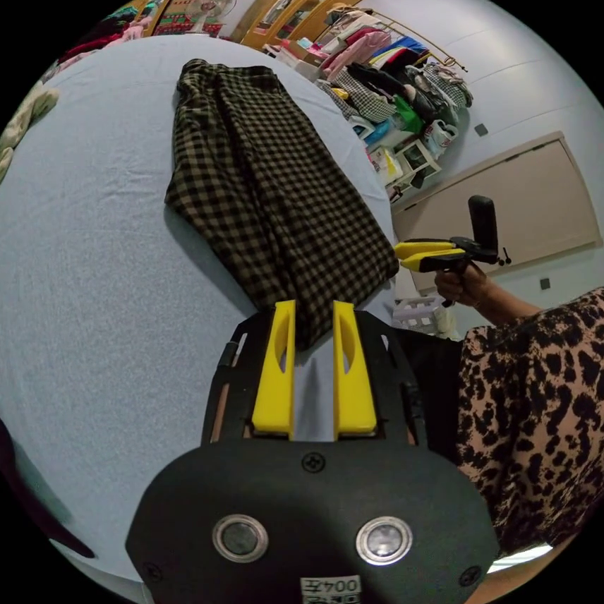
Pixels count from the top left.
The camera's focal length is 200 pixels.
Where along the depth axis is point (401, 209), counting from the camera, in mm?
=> About 2131 millimeters from the camera.
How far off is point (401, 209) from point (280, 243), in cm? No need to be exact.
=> roughly 250 centimeters
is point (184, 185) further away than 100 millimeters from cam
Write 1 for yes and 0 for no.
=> 1
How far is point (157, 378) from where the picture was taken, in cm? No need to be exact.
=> The camera is 16 centimeters from point (157, 378).
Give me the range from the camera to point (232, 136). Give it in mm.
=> That's 235 millimeters.
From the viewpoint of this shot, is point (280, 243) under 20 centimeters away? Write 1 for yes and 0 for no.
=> 0
